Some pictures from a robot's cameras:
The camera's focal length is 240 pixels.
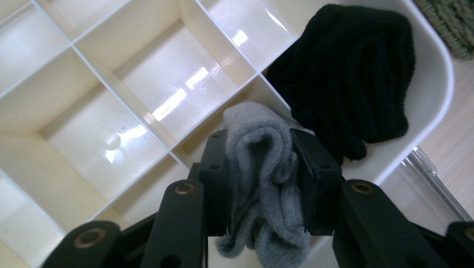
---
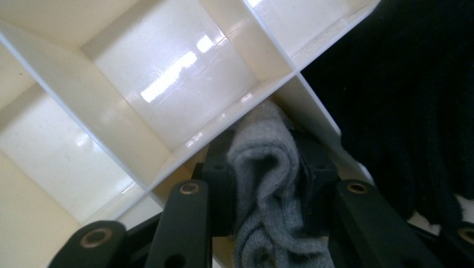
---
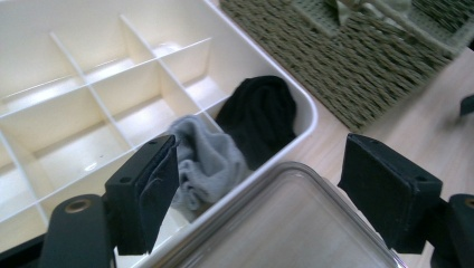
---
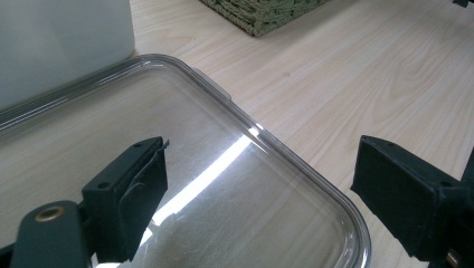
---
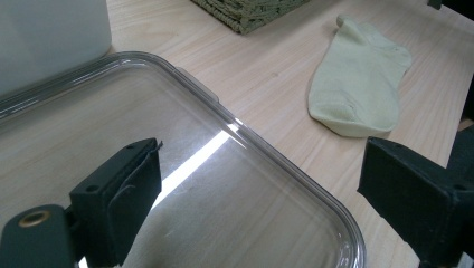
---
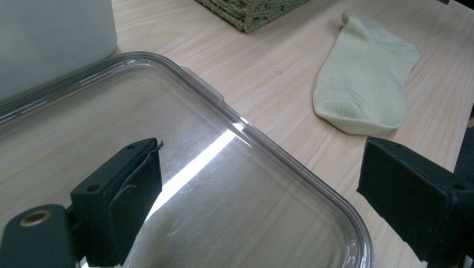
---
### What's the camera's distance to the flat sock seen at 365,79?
Around 22.3 cm.

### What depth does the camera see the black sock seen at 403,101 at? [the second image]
6.9 cm from the camera.

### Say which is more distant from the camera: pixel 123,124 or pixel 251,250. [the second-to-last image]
Pixel 123,124 is farther.

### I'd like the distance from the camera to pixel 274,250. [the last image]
I'd say 12.5 cm.

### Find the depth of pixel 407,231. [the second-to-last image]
6.8 cm or so.

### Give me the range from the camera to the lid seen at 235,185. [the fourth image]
Close to 14.6 cm.

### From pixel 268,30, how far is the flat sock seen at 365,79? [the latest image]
Close to 10.2 cm.

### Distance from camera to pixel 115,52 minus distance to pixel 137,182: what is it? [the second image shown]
3.6 cm, approximately.

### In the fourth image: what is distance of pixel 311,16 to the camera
Estimated at 27.7 cm.

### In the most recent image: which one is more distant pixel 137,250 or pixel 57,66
Pixel 57,66 is the more distant one.

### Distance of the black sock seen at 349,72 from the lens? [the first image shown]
Somewhere near 10.3 cm.

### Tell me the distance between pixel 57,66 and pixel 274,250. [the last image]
16.5 cm

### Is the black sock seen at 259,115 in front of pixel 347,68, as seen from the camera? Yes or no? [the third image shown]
Yes.

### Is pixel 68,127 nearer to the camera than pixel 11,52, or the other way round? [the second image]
Going with pixel 11,52.

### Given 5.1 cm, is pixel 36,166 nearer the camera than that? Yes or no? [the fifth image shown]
No.

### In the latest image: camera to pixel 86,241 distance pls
About 6.1 cm from the camera.

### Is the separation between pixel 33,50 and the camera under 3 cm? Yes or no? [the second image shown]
No.

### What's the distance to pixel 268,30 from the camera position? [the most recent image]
23.6 cm from the camera.

